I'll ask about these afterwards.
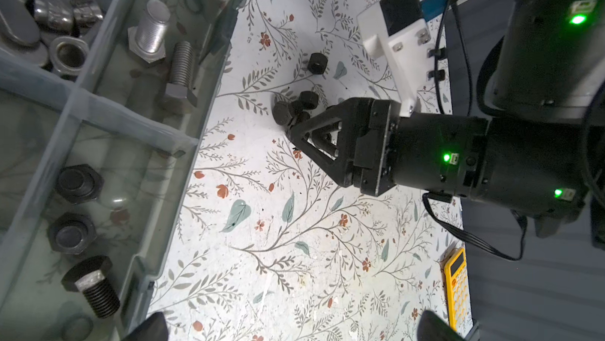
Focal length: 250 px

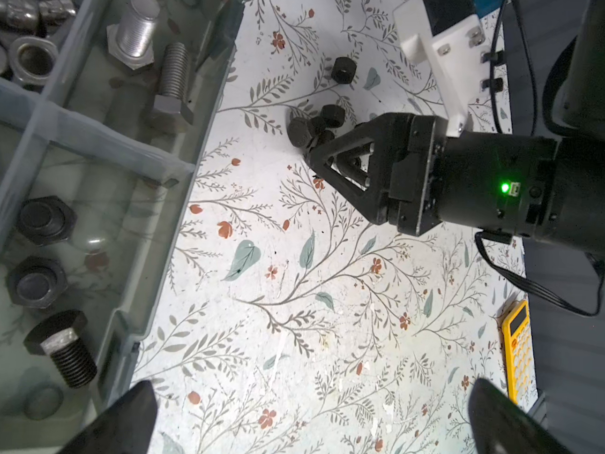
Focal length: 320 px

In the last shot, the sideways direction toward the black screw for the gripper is left.
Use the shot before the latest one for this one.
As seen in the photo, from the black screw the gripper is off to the right.
